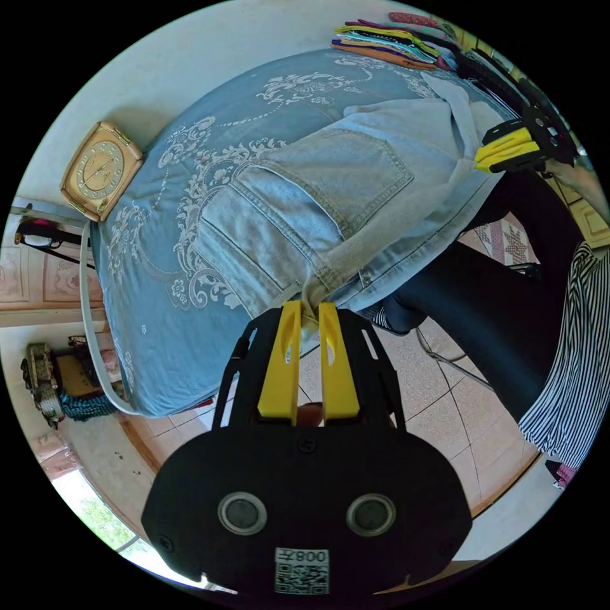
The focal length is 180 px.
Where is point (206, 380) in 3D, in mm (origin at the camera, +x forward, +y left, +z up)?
(385, 252, -172)

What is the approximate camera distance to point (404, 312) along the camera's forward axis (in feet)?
1.353

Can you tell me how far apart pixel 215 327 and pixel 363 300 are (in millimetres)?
303

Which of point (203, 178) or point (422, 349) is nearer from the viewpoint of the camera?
point (203, 178)

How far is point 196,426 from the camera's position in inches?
53.17

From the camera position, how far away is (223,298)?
348 millimetres

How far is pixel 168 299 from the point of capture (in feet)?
1.246

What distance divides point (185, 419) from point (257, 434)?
82.88 inches

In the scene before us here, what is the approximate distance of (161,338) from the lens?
0.390 meters

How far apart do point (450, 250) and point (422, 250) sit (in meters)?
0.063

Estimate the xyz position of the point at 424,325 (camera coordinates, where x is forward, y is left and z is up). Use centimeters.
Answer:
(86.1, -64.6, -7.9)

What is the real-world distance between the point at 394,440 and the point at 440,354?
1097 mm

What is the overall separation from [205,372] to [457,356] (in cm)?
122.0

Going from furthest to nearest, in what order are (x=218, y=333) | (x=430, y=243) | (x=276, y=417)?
(x=218, y=333)
(x=430, y=243)
(x=276, y=417)

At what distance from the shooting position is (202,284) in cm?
35.9

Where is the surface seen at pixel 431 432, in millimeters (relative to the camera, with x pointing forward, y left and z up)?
(829, -801, -784)

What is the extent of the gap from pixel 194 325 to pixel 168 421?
211.6 cm

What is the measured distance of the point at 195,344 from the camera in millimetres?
365

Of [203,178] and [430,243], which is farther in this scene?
[203,178]

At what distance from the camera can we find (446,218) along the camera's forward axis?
10.25 inches

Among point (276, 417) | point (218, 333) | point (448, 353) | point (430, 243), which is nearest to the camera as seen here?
point (276, 417)

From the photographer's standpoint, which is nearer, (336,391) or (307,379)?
(336,391)

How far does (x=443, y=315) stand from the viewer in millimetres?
259
